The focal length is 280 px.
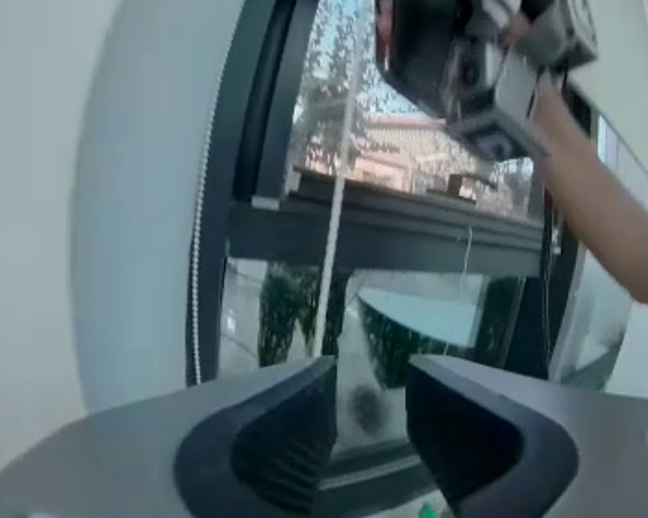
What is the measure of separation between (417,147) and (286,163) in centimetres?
23.0

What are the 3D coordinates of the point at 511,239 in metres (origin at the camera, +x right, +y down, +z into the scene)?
(0.363, -0.031, 0.469)

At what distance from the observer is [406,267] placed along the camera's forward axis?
1.302 ft

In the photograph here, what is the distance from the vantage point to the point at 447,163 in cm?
44.0

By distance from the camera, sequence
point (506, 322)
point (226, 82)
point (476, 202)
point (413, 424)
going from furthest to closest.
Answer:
point (506, 322)
point (476, 202)
point (226, 82)
point (413, 424)

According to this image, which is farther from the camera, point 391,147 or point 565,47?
point 391,147

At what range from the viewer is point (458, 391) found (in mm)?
66

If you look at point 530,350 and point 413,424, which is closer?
point 413,424

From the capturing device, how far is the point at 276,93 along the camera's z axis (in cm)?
29.1

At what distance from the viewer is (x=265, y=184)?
1.029ft

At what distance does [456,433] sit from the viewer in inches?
2.65

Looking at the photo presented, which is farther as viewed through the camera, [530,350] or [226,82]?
[530,350]

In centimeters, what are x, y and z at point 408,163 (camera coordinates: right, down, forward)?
(13.2, -15.1, 41.1)

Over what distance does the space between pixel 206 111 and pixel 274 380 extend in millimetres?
251

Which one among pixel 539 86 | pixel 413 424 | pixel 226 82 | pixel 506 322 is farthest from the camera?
pixel 506 322

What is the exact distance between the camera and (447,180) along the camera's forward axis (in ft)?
1.45

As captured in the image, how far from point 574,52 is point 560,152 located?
7.8 centimetres

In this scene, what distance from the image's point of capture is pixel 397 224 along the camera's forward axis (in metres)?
0.38

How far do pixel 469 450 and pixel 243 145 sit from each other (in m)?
0.33

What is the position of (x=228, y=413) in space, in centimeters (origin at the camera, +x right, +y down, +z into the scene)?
(-2.3, 3.7, 6.4)

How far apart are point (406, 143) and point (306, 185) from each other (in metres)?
0.19

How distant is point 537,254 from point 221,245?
2.021 ft

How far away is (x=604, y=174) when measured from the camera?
0.522 ft
